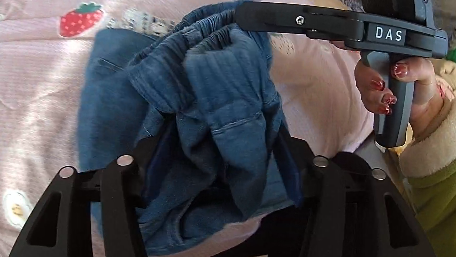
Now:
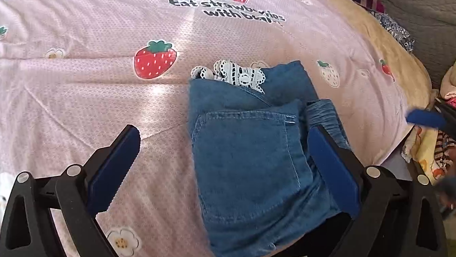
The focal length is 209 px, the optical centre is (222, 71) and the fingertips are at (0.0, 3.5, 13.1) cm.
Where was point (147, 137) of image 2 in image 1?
[52, 93]
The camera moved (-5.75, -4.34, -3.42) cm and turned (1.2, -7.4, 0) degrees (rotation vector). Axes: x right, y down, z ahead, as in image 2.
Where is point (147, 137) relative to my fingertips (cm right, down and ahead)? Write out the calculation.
In image 1: (52, 93)
Lens distortion: too large to triangulate
Depth by eye ≈ 19.1 cm
Right of the camera ≈ -7.4 cm
Down from the camera ≈ 6.6 cm
Offset = (right, down, depth) − fingertips = (-7.4, 6.6, 19.1) − (0.0, 3.5, 13.1) = (-7.4, 3.1, 6.0) cm
Would the fingertips close on that exact spot? no
